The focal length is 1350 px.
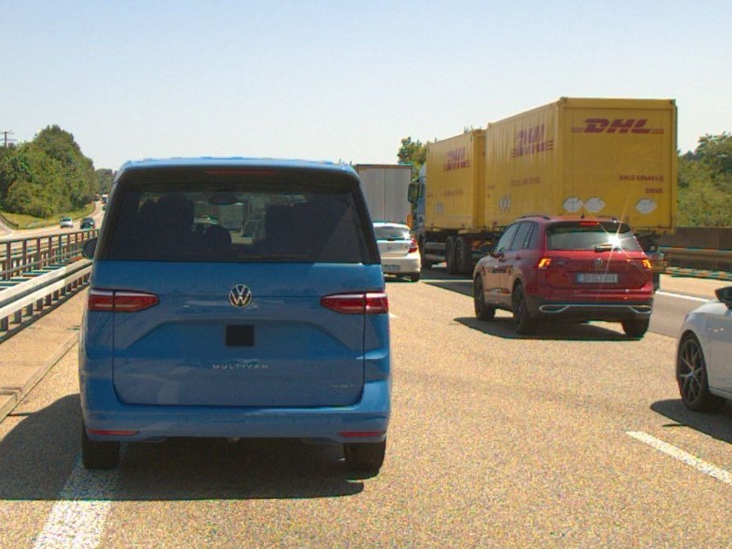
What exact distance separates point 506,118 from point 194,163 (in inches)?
1065

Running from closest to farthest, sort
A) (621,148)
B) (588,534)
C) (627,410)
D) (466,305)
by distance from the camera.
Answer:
1. (588,534)
2. (627,410)
3. (466,305)
4. (621,148)

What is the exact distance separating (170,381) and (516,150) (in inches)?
1027

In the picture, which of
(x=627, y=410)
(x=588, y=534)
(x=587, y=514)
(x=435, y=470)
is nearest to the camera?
(x=588, y=534)

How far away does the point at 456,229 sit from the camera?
44447 millimetres

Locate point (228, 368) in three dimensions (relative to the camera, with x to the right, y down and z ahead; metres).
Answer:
(-0.78, 0.51, 7.64)

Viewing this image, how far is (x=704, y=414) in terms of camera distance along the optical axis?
1147cm

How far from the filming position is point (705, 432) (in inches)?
411

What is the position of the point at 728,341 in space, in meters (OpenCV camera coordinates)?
(2.88, 0.50, 11.15)

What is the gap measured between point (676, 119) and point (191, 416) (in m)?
23.4

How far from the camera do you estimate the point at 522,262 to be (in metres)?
19.6

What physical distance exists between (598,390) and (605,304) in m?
6.06

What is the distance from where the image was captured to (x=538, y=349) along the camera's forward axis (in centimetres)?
1687

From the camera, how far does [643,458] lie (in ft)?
29.9

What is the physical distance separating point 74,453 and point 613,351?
9.27m

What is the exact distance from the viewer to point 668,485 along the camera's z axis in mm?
8230

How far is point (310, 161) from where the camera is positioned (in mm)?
7850

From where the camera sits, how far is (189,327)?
7.67 metres

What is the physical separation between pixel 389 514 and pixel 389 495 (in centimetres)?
51

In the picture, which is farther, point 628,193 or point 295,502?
point 628,193

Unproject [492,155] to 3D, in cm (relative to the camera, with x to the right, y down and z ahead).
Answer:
(327, -296, 3549)

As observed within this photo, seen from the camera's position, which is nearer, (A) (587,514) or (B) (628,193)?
(A) (587,514)

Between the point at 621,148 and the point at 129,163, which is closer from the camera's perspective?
the point at 129,163
